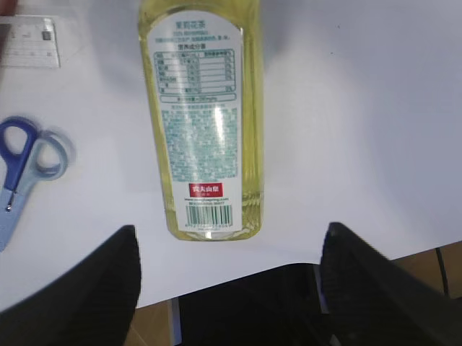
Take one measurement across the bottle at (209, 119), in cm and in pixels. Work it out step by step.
Actual size ≈ 5.8 cm
Opposite edges: (153, 121), (262, 118)
Size in the image = sqrt((262 - 153)^2 + (121 - 118)^2) = 109 px
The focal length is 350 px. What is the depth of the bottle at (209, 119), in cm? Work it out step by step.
Depth = focal length * actual size / size in the image = 350 * 5.8 / 109 = 18.6 cm
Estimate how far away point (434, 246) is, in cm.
27.8
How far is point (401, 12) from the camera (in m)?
0.210
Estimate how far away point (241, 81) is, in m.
0.171
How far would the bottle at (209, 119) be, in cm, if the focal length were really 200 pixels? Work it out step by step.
Depth = focal length * actual size / size in the image = 200 * 5.8 / 109 = 10.6 cm
